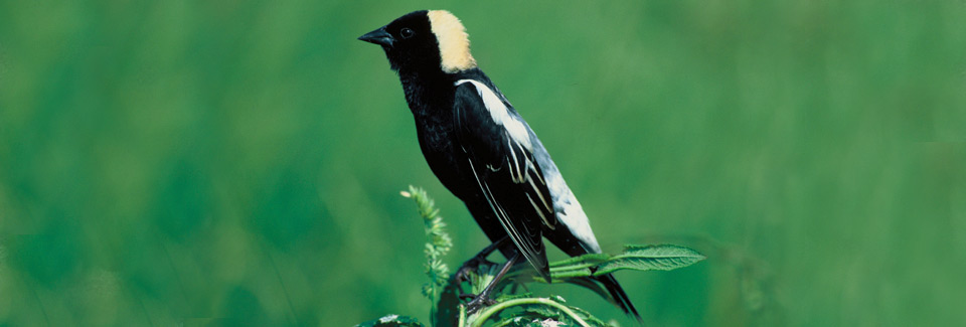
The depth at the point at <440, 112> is 17.3 inches.
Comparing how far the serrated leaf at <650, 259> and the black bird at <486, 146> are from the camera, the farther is the black bird.
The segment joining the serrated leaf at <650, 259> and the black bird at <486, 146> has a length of 4.1 inches.
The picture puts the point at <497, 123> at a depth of 17.4 inches.
